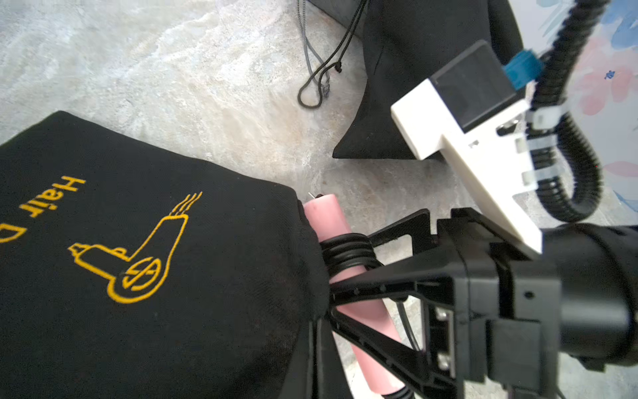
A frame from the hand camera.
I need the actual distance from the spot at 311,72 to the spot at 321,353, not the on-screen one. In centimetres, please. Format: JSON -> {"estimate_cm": 29.5}
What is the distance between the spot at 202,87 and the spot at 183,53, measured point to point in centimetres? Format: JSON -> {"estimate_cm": 4.5}
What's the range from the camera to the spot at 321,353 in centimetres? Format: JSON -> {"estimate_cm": 7.3}
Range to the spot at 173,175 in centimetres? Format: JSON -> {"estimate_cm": 19.6}
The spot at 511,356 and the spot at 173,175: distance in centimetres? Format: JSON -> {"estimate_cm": 24.1}
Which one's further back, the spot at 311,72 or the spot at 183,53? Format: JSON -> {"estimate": "spot at 311,72"}
